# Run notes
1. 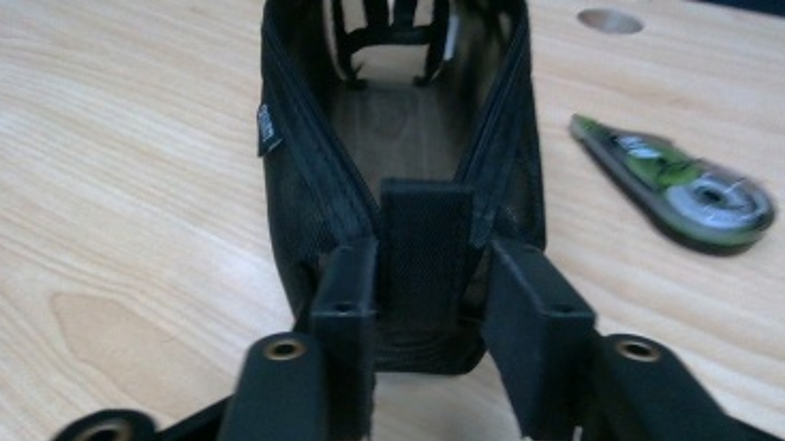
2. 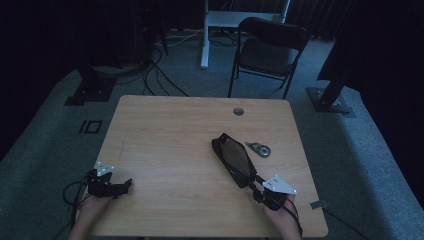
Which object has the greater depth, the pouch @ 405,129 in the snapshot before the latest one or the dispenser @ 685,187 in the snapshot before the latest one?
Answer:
pouch
